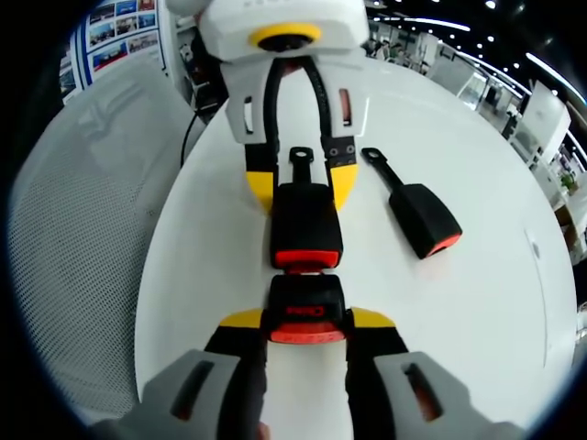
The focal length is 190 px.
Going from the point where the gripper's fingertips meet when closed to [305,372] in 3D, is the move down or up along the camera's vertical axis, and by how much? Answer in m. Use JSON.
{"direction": "down", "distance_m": 0.037}

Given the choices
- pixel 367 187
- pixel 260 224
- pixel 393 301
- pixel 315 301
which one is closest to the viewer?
pixel 315 301

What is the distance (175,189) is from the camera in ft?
0.619

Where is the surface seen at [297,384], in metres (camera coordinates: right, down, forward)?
(-0.001, 0.106, 0.096)

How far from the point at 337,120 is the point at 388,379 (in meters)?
0.142

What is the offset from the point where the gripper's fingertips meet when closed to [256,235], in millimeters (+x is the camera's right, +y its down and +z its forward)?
(-40, -53, 33)

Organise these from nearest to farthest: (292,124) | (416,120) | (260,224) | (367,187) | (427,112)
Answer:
(260,224) → (367,187) → (292,124) → (416,120) → (427,112)

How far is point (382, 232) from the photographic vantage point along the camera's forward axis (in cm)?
16.2

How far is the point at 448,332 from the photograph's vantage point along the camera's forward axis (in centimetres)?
10.9

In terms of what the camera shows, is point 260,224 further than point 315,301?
Yes

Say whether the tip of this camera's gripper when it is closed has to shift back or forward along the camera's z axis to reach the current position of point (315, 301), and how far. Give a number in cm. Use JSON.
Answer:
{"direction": "back", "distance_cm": 2.4}

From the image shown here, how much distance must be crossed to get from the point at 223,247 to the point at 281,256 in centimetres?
5.9

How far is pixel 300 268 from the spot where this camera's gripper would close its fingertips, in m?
0.033

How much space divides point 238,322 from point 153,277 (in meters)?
0.110

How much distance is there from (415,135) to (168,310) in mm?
410

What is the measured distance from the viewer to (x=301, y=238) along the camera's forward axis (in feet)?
0.413

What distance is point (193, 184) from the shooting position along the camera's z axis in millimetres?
192

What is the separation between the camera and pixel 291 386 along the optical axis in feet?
0.314

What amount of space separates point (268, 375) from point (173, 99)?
0.363 m

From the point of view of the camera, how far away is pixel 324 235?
128 millimetres

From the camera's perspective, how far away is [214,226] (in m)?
0.162

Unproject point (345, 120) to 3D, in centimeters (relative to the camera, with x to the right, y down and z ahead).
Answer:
(3.1, -7.1, 11.7)

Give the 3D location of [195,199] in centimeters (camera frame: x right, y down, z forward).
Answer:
(-10.7, -2.6, 18.0)

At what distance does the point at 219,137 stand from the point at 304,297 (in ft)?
0.811

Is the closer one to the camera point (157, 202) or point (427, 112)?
point (157, 202)

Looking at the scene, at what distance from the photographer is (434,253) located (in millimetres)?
149

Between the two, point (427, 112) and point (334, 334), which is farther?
point (427, 112)
